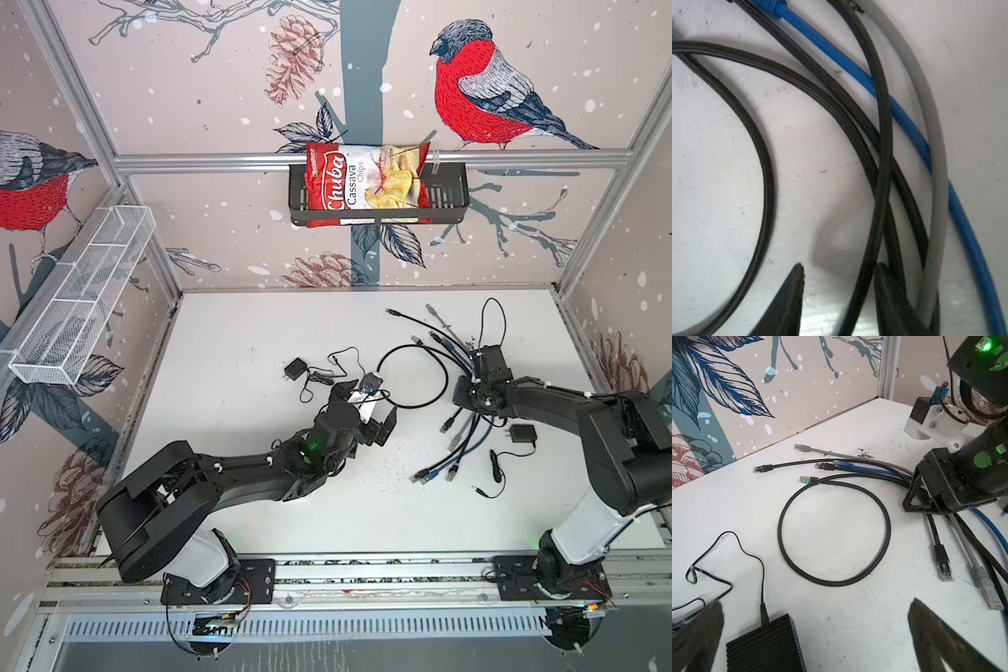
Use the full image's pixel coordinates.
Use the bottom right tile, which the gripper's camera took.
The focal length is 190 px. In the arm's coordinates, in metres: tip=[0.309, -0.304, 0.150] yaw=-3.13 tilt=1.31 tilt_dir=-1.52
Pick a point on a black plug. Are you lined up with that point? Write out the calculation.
Black plug: pixel (943, 566)
Going straight down, the gripper lands at: (829, 665)
Offset right in the image ≈ 0.145 m
Offset up in the image ≈ 0.082 m
Image right, in the arm's axes = (cos(yaw), sin(yaw)) = (cos(-3.13), sin(-3.13)) = (-1.000, -0.012)
Image up, in the arm's axes = (-sin(yaw), cos(yaw)) = (0.012, -1.000)
Move = offset right × image right + offset up × image up = 0.145 × (-1.000, -0.012) + 0.082 × (0.012, -1.000) = (-0.144, -0.084) m
Target = tip + move = (0.309, -0.304) + (-0.144, -0.084) = (0.165, -0.388) m
Distance to move = √((-0.144)² + (-0.084)²) = 0.167 m
Lined up (within 0.02 m)? 0.167 ≥ 0.02, so no
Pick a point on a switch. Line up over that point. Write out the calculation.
Switch: pixel (762, 644)
Going straight down, the gripper lands at: (829, 665)
Offset right in the image ≈ -0.062 m
Offset up in the image ≈ 0.013 m
Image right, in the arm's axes = (cos(yaw), sin(yaw)) = (cos(-3.13), sin(-3.13)) = (-1.000, -0.012)
Image up, in the arm's axes = (-sin(yaw), cos(yaw)) = (0.012, -1.000)
Move = offset right × image right + offset up × image up = -0.062 × (-1.000, -0.012) + 0.013 × (0.012, -1.000) = (0.062, -0.012) m
Target = tip + move = (0.309, -0.304) + (0.062, -0.012) = (0.371, -0.316) m
Distance to move = √(0.062² + (-0.012)²) = 0.063 m
Lined up to begin with (within 0.02 m)? 0.063 ≥ 0.02, so no
